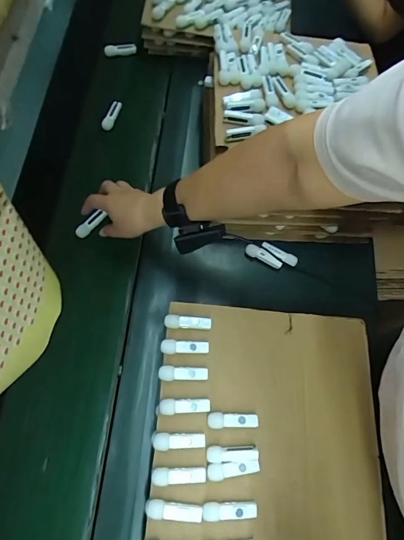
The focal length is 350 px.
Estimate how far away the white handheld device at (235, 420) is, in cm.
46.0
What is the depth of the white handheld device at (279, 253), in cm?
59.4
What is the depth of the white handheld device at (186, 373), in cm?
47.0
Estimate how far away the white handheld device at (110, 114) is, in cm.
67.9
